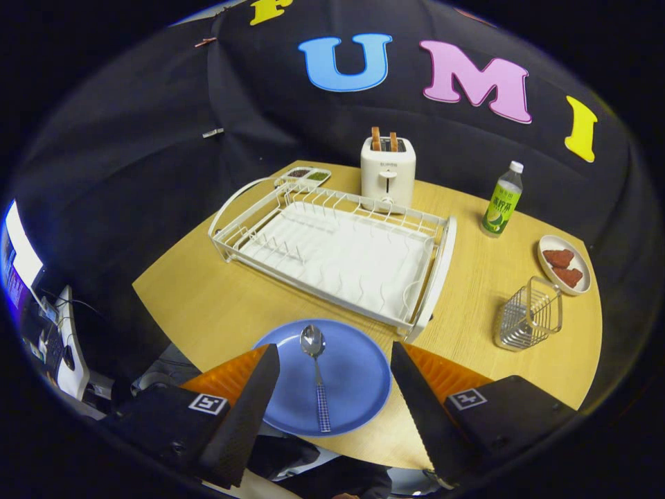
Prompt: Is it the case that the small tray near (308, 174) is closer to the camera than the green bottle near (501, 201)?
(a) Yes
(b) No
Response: b

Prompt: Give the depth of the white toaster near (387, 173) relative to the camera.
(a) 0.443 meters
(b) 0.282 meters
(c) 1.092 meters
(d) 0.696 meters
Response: a

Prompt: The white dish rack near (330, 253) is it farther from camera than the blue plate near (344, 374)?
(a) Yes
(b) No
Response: a

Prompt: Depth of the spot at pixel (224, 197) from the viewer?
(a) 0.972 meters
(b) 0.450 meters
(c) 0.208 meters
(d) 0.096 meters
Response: a

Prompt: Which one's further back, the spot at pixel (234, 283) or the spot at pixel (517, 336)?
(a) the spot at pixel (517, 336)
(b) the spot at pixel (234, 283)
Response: b

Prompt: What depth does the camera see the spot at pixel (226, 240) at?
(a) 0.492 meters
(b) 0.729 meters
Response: a

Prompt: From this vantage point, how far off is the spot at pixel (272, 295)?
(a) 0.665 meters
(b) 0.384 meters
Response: b

